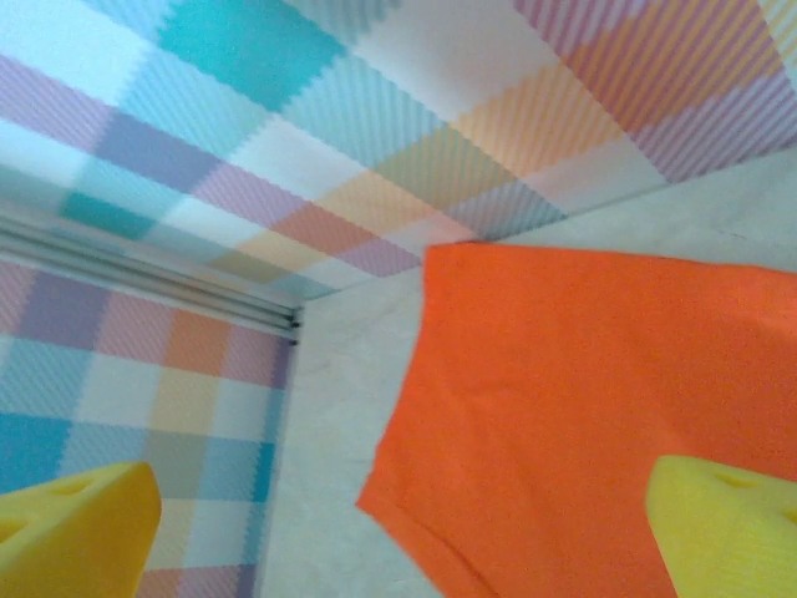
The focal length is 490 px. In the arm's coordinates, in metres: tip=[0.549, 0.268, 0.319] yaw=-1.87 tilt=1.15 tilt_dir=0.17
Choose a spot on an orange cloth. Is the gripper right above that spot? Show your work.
Orange cloth: pixel (565, 368)
Spot straight below the gripper: (778, 531)
Error right in the image ≈ -0.106 m
Error up in the image ≈ 0.126 m
Image right, in the arm's axes = (cos(yaw), sin(yaw)) = (cos(-1.87), sin(-1.87)) = (-0.295, -0.956)
Image up, in the arm's axes = (-sin(yaw), cos(yaw)) = (0.956, -0.295)
Move = error right × image right + error up × image up = -0.106 × (-0.295, -0.956) + 0.126 × (0.956, -0.295) = (0.152, 0.064) m
Target = tip + move = (0.549, 0.268) + (0.152, 0.064) = (0.701, 0.332) m
Distance to move = √(0.152² + 0.064²) = 0.165 m
Lined up (within 0.02 m)? 0.165 ≥ 0.02, so no
